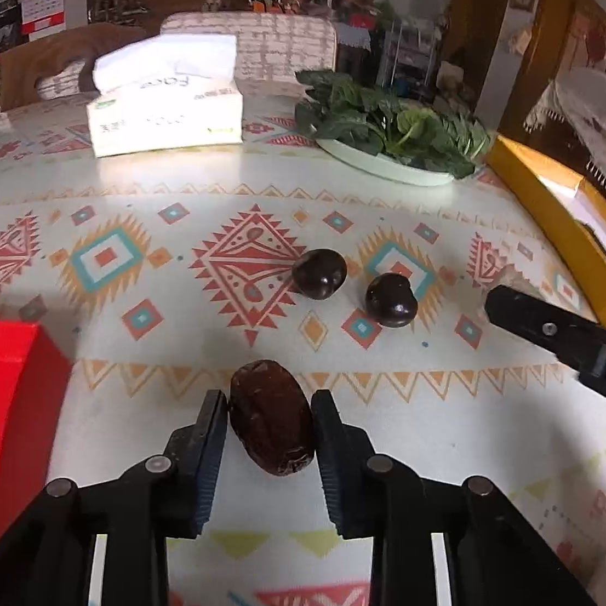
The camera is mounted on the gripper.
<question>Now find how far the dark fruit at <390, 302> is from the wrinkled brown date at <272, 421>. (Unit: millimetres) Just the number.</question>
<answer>91</answer>
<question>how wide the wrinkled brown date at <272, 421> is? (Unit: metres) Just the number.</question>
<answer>0.027</answer>
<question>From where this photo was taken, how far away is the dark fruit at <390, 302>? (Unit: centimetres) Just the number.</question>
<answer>16.0</answer>
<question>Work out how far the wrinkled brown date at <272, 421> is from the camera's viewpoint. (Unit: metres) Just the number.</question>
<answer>0.104</answer>
